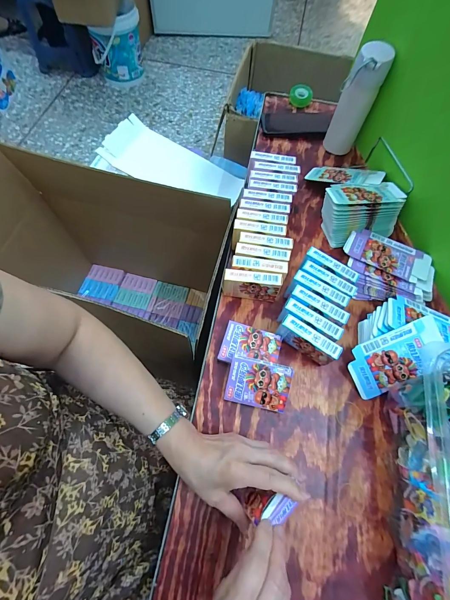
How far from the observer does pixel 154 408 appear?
334 millimetres

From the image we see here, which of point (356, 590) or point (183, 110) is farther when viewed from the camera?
point (183, 110)

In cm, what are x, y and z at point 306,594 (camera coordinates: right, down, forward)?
(10.2, 36.8, 34.8)

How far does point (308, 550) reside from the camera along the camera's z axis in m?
0.366

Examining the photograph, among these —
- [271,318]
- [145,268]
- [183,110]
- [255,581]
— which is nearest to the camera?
[255,581]

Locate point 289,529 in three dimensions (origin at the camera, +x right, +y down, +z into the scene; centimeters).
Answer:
(8.7, 30.8, 37.3)

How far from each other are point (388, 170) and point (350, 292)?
374 millimetres

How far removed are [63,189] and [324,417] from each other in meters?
0.795

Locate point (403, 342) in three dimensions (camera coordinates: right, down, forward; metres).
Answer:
(0.279, 0.066, 0.434)

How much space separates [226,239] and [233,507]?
0.399 metres

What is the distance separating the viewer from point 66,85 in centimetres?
178.4

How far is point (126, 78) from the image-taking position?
1732mm

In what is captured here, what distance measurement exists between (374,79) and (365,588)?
801 millimetres

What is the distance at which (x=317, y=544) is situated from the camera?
37.0 cm

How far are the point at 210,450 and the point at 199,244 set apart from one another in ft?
1.981

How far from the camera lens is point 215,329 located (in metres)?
0.481

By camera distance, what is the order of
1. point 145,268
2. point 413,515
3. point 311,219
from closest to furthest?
point 413,515 → point 311,219 → point 145,268

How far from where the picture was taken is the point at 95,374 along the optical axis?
12.95 inches

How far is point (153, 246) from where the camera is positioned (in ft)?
2.950

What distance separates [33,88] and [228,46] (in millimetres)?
1332

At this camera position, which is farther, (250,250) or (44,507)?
(250,250)

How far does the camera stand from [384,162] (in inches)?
24.54
